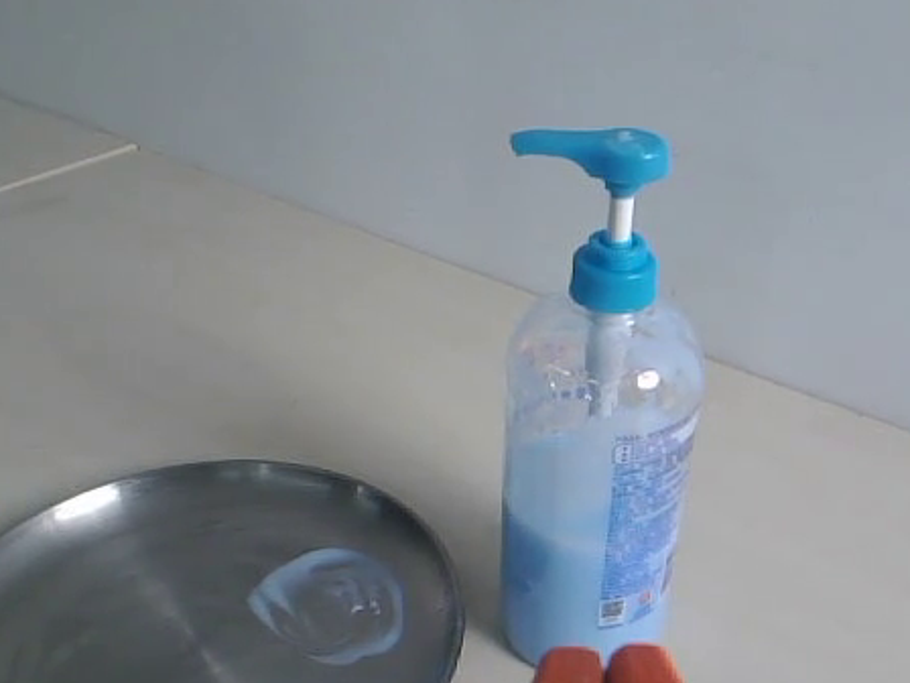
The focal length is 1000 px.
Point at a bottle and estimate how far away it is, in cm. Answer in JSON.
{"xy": [606, 360], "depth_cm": 40.8}
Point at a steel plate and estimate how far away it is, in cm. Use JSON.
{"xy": [196, 651], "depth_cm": 49.8}
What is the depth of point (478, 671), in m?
0.501
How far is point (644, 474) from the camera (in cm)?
42.6
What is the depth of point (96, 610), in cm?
51.3
